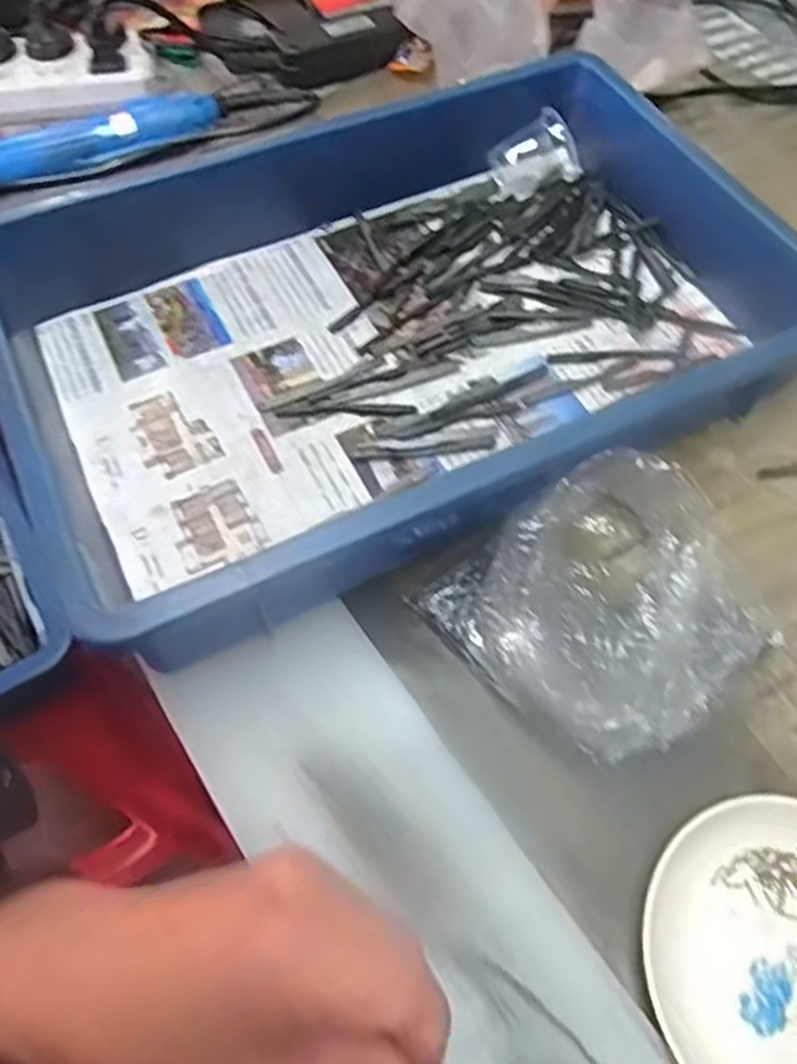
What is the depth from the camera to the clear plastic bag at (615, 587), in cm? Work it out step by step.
Edges: (491, 688), (711, 508)
Physical size parallel to the image plane ≈ 13.8 cm
Size in pixels = √((711 - 491)² + (688 - 508)²) = 284 px
Focal length ≈ 830 px
Depth = focal length · physical size / size in pixels = 830 · 13.8 / 284 = 40.3 cm
